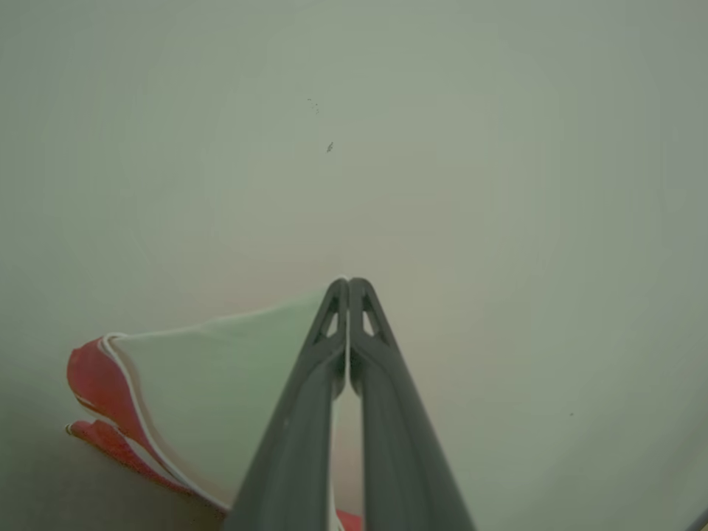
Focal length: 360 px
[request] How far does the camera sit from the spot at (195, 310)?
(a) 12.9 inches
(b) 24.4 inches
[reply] (a)
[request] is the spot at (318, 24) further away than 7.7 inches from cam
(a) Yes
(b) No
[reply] (a)
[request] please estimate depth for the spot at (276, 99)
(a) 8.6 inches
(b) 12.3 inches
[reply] (b)
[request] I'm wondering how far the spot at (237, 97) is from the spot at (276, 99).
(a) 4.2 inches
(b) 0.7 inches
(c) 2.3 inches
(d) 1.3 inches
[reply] (d)
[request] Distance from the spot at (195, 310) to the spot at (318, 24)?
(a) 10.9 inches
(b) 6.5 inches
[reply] (a)
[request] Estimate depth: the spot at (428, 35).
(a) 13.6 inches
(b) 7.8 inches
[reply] (a)
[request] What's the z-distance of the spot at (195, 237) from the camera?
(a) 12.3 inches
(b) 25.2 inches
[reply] (a)
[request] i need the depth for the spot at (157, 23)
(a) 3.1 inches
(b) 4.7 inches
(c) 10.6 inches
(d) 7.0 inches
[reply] (c)
